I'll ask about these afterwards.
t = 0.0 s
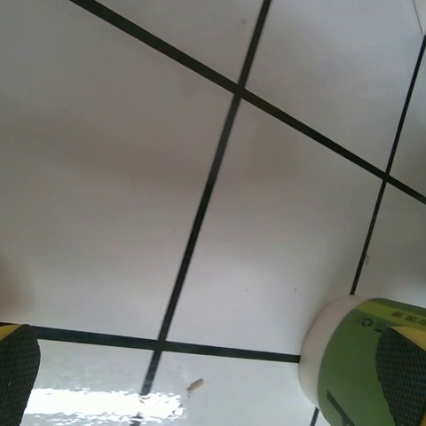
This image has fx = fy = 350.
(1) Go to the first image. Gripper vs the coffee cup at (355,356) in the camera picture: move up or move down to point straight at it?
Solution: down
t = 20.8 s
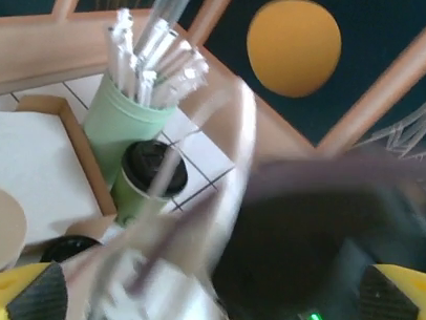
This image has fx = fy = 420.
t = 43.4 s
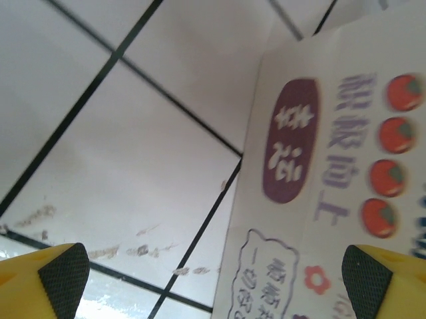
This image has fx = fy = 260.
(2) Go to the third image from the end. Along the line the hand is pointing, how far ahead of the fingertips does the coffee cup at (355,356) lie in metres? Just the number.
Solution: 0.035
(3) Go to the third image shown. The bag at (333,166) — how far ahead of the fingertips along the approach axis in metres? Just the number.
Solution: 0.042
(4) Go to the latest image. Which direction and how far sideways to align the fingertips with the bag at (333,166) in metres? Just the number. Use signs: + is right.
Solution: +0.056
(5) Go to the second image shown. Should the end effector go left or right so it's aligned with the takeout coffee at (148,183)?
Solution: left
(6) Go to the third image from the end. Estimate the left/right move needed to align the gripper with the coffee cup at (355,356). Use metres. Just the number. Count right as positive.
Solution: +0.062
